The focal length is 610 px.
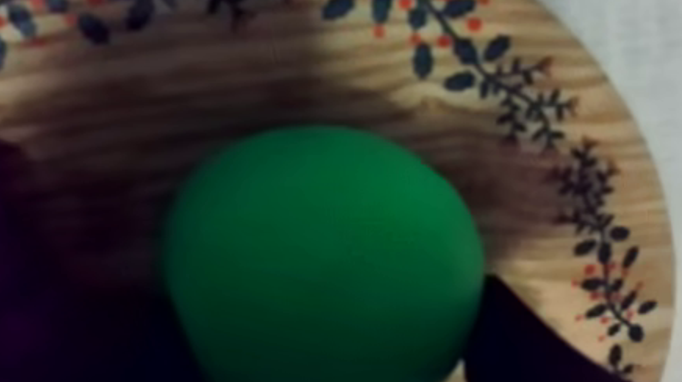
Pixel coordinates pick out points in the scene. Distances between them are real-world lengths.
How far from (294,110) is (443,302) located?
0.05m

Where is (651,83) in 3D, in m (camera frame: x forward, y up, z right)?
(0.157, 0.030, 0.089)

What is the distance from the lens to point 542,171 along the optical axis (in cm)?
14.8

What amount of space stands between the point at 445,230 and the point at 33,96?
0.292 feet

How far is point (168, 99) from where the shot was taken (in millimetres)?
124

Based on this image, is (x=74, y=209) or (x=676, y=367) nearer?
(x=74, y=209)

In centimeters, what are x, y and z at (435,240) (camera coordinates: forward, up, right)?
(11.0, -0.9, 1.7)

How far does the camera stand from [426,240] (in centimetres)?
10.9

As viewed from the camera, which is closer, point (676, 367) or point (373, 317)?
point (373, 317)

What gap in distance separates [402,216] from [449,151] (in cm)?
4.0

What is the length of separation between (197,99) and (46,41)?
35mm

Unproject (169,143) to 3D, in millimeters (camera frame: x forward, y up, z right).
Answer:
(128, 10, -37)

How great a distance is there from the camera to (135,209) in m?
0.13

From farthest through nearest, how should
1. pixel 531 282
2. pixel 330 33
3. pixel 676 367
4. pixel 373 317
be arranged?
pixel 676 367, pixel 531 282, pixel 330 33, pixel 373 317

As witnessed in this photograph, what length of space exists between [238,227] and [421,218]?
0.03 metres

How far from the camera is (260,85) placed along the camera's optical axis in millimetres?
127

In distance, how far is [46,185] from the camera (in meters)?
0.12

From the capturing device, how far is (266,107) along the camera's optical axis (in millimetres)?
129

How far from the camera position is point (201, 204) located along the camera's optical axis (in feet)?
0.36

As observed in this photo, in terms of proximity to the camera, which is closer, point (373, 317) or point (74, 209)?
point (373, 317)

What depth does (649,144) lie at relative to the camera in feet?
0.54

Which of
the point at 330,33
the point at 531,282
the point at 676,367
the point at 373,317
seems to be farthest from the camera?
the point at 676,367

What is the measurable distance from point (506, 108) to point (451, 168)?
1.9 cm
